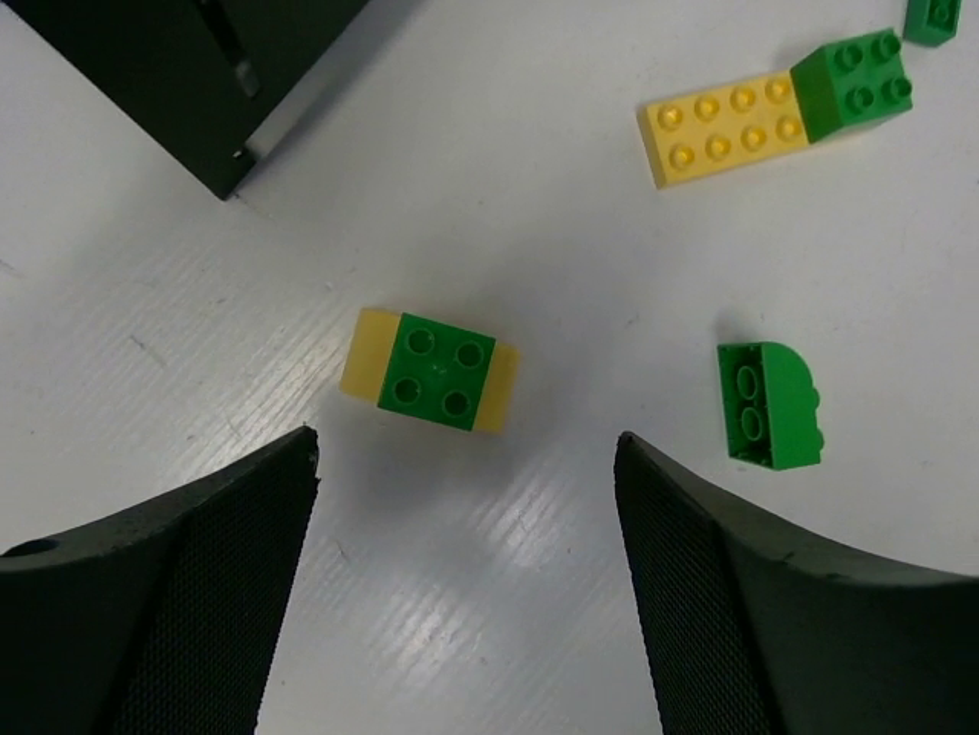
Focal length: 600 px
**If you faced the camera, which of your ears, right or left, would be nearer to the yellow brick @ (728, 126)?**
Left.

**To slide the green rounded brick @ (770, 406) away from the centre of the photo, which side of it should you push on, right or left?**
Left.

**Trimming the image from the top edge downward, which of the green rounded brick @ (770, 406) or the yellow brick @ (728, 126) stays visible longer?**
The green rounded brick.

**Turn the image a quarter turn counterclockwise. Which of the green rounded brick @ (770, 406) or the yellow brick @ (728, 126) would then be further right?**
The green rounded brick.

